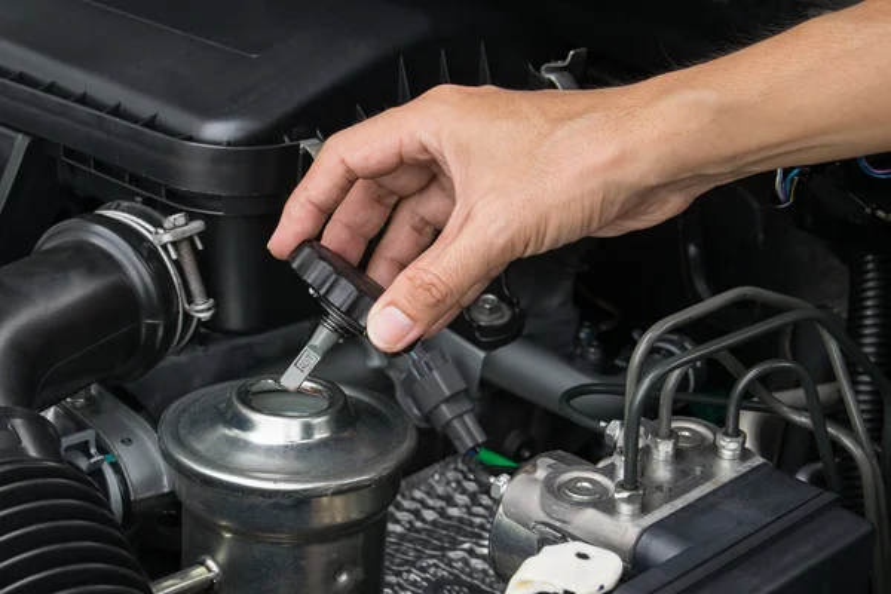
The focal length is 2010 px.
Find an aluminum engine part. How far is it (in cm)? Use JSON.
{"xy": [593, 498], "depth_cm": 76.0}
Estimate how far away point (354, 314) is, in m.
0.793
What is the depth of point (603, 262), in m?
1.123
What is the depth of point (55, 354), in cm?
84.6
